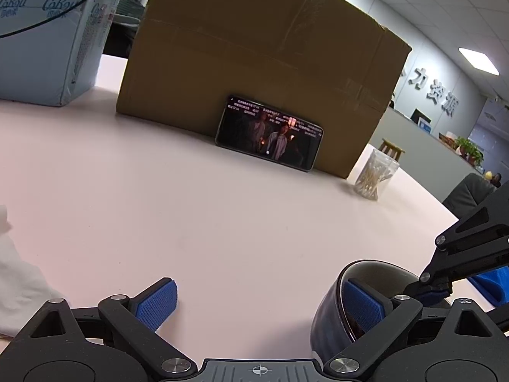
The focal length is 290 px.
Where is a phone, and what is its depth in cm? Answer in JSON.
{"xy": [251, 127], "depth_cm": 38.3}
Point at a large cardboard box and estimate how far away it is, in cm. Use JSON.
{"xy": [229, 22], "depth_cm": 31.2}
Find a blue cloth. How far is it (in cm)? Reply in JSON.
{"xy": [496, 285], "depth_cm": 31.7}
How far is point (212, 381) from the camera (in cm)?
5.6
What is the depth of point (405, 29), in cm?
327.5
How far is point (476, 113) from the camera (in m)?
4.182
